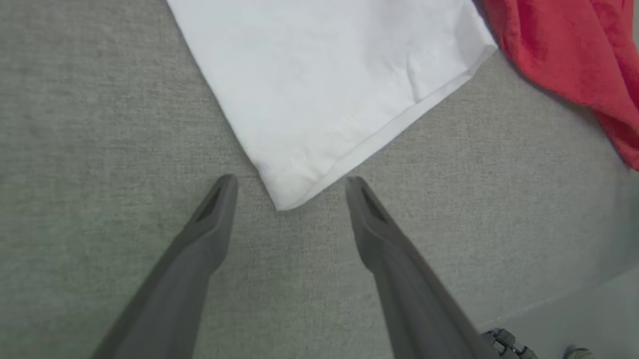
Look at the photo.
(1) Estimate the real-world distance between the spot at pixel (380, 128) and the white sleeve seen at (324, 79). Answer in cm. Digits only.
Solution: 4
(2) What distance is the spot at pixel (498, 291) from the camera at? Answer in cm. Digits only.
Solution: 18
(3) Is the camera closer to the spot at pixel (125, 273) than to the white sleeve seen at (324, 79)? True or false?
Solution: true
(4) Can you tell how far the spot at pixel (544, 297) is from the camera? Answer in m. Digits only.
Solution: 0.20
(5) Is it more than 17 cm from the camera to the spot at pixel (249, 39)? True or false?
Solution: false
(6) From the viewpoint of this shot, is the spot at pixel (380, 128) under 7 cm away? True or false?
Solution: false
